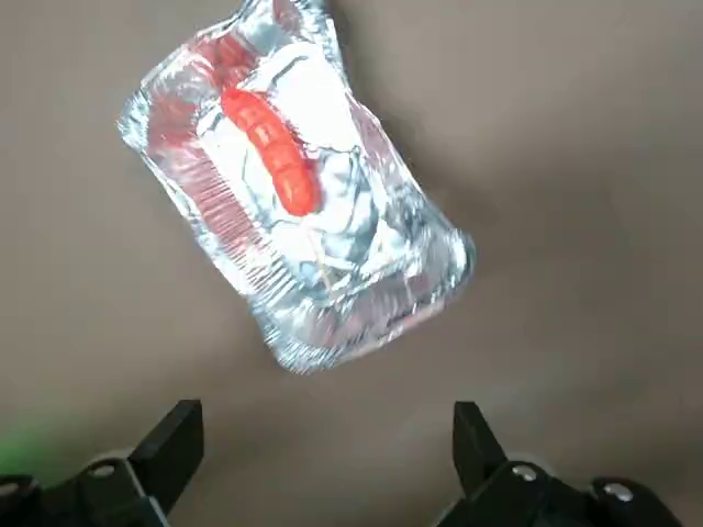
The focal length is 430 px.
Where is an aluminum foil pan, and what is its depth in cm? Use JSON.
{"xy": [363, 265], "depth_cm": 32.1}
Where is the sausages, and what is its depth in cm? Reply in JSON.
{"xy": [269, 149], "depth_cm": 29.9}
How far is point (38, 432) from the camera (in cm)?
44.0
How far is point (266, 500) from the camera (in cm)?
43.0
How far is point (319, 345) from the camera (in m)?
0.320
